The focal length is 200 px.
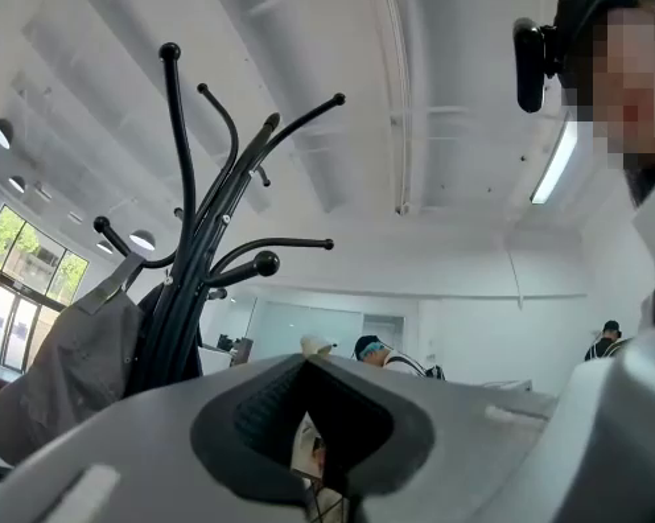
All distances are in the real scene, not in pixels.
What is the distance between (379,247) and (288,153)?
1.825 m

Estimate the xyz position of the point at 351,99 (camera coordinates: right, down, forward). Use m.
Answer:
(0.297, -1.679, 1.735)

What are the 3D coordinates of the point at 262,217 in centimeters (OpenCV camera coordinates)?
(-129.3, -88.7, 376.2)

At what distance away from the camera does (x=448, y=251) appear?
2546mm

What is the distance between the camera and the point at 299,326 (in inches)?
184.97

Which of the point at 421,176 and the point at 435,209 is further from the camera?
the point at 435,209

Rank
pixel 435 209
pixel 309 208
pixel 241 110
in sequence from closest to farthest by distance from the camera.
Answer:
pixel 241 110 → pixel 435 209 → pixel 309 208

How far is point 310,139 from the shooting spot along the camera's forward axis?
2.239 metres

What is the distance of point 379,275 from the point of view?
266.0cm

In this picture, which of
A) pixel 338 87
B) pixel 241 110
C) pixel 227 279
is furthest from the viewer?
pixel 241 110

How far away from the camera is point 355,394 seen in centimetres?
7.2

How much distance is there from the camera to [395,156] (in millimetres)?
2127

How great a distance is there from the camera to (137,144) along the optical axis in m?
2.067

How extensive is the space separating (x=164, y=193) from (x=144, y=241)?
1.023m

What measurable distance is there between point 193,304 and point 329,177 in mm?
2873

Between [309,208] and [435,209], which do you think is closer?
[435,209]

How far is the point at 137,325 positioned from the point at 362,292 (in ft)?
8.584

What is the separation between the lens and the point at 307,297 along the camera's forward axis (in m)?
4.708

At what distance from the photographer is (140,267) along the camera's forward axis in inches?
6.82

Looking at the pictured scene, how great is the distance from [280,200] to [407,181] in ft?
6.765

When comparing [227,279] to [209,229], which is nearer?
[227,279]

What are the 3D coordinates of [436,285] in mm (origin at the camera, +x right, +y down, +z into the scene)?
(1378, 311, 2399)

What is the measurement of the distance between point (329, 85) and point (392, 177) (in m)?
1.318
